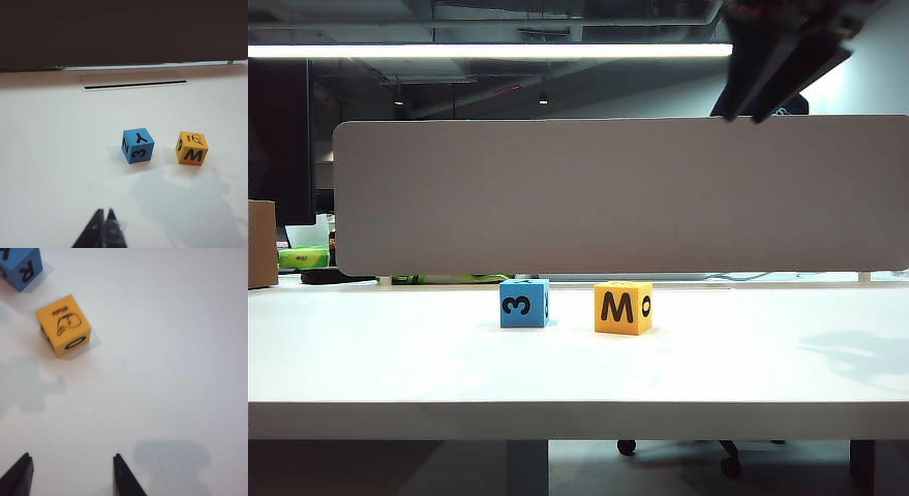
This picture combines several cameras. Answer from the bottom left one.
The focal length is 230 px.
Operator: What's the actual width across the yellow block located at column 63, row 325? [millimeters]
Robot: about 52 millimeters
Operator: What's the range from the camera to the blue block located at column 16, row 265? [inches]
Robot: about 11.4 inches
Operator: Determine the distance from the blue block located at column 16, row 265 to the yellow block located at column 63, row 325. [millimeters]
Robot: about 97 millimeters
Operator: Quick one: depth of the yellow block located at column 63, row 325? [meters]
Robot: about 0.275 meters
